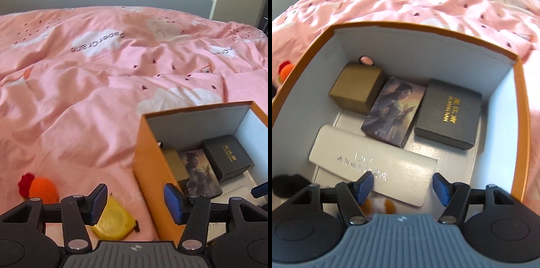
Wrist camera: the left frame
Checking: how far is the rumpled pink duvet cover located at column 30, row 123 from my camera right now?
Answer: 29.0 cm
From where this photo was taken, how far away is the wide bed located at column 88, row 77?
Answer: 40.2 cm
Please give distance of the wide bed located at column 88, row 77 from the rumpled pink duvet cover located at column 30, row 123.
Answer: 17.0 cm
Can you estimate how far the point at column 167, row 100 is from the knitted orange toy located at column 42, row 189?
Answer: 26.8 cm
Figure out whether the point at column 134, row 89 or the knitted orange toy located at column 42, row 189 is nearer the camera.
Answer: the knitted orange toy located at column 42, row 189
How much further from the lens than the point at column 8, row 192 is the point at column 178, row 161?
Answer: 6.6 cm
Work out how far the point at column 136, row 91 is from the camera's viewpoint.
Answer: 35.7 cm
